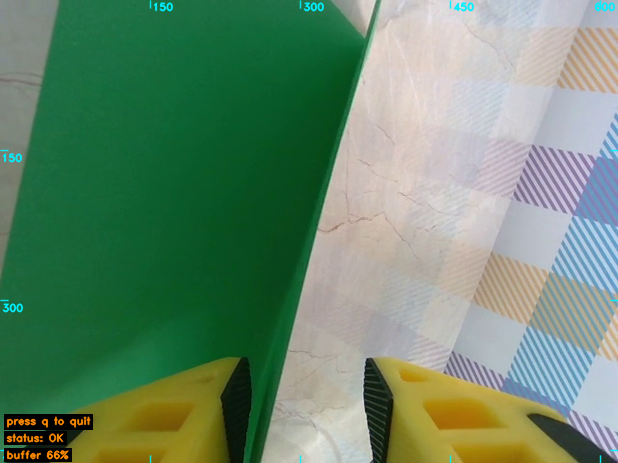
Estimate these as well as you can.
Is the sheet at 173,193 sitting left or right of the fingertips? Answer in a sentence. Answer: Horizontally, the sheet at 173,193 is offset from the gripper to the left.
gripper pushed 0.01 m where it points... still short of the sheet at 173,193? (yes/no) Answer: Yes
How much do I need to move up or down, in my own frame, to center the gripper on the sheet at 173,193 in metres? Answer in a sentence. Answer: The vertical component of the sheet at 173,193's offset from the gripper axis, in the wrist image, is 0.039 m up.
